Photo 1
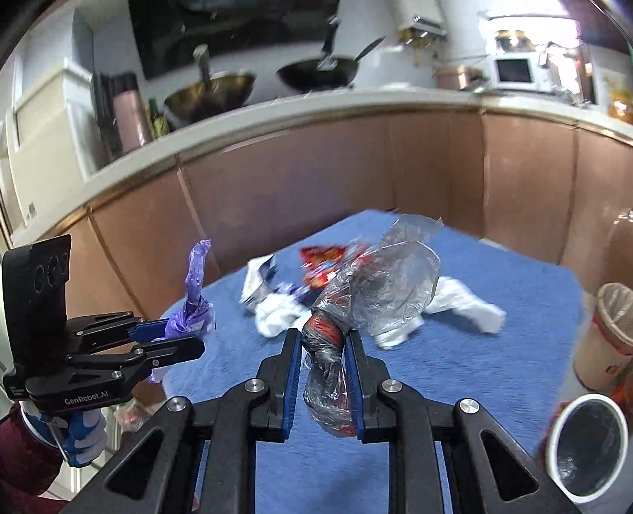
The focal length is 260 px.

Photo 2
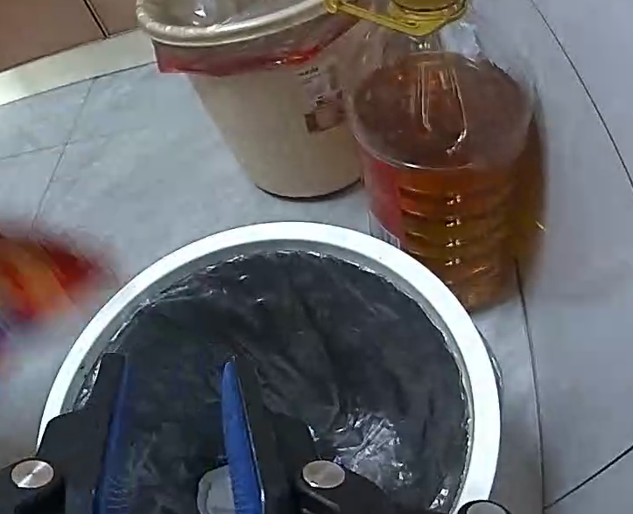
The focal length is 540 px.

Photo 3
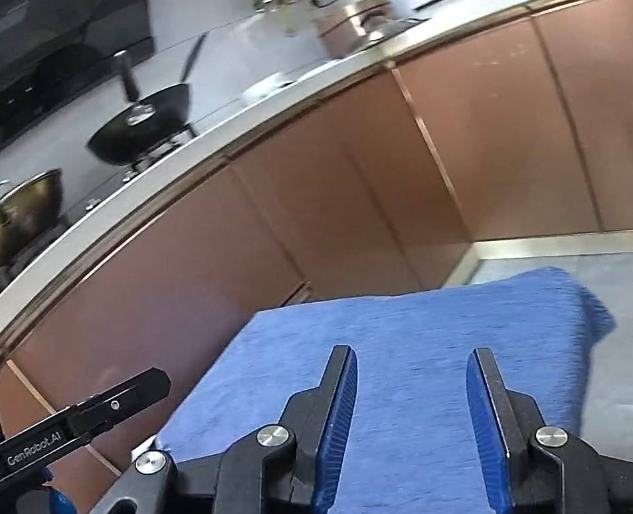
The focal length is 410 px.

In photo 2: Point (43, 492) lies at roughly 6.5 cm from the camera.
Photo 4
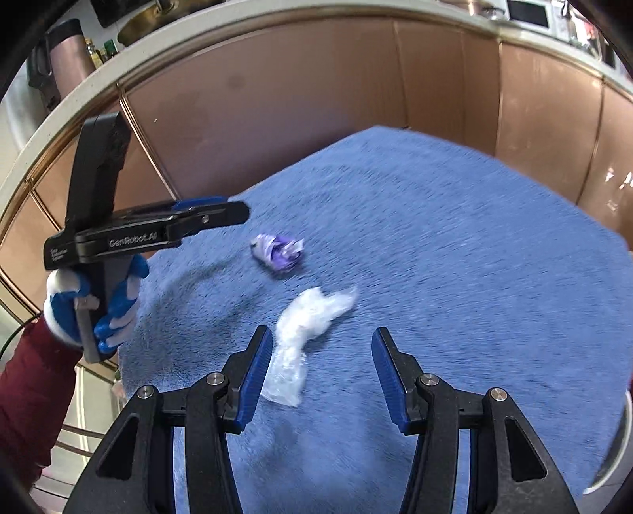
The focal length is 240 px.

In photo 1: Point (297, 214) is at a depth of 66.6 cm.
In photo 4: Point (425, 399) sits 6.9 cm from the camera.
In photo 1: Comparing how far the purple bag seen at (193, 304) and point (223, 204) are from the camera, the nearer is the purple bag seen at (193, 304).
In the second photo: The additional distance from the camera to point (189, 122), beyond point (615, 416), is 53.9 cm.
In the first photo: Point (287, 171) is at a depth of 60.9 cm.
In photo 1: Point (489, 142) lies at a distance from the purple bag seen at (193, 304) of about 123.4 cm.
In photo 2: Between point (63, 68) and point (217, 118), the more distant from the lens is point (63, 68).
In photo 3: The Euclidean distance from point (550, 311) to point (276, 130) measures 69.1 cm.
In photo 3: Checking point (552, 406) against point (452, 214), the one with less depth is point (552, 406).
